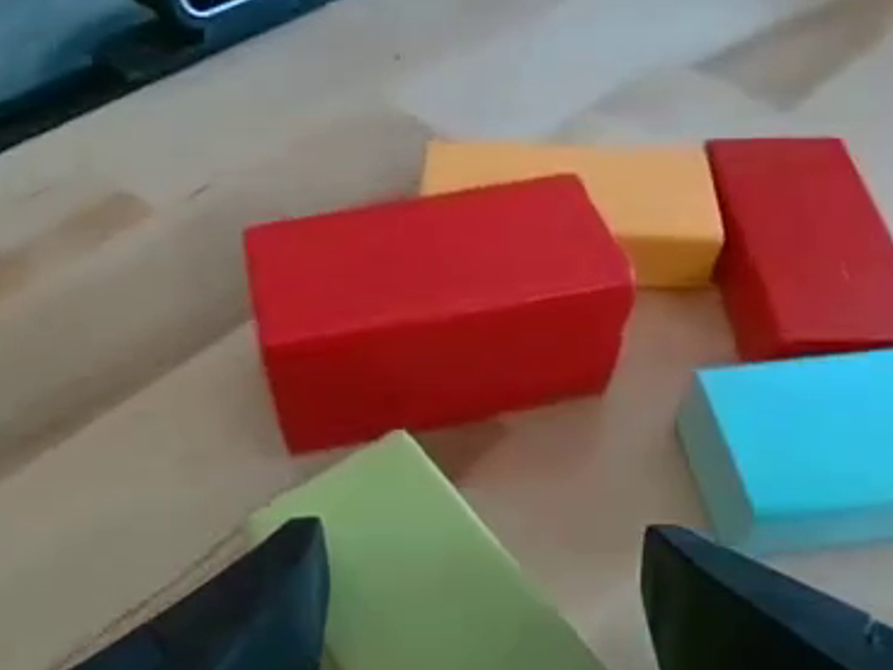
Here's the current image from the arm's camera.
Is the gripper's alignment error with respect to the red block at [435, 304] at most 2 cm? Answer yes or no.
no
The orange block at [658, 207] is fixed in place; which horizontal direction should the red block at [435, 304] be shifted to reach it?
right
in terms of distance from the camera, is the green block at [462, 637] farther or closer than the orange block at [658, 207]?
closer
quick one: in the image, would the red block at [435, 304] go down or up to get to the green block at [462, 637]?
down
